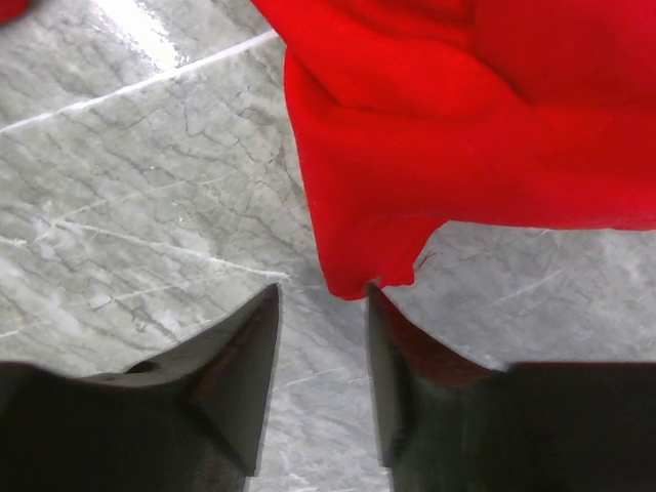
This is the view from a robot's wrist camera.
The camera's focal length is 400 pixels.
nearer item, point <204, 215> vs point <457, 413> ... point <457, 413>
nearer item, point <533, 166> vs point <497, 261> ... point <533, 166>
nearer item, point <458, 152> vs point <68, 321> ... point <458, 152>
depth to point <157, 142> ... 141 mm
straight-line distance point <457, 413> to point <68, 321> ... 190 mm
